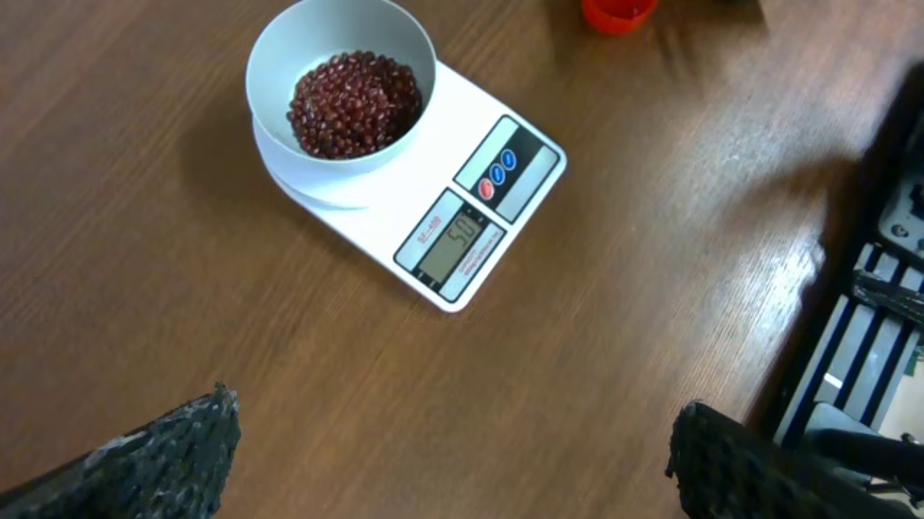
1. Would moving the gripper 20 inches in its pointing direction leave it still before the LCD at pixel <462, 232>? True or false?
false
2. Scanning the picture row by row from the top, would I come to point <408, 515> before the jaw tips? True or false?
false
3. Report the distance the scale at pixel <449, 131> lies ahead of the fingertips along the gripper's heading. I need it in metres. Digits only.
0.289
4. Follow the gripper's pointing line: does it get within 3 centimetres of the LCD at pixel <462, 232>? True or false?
false
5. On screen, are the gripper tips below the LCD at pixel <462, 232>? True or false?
true
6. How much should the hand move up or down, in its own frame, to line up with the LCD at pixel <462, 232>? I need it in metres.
down: 0.061
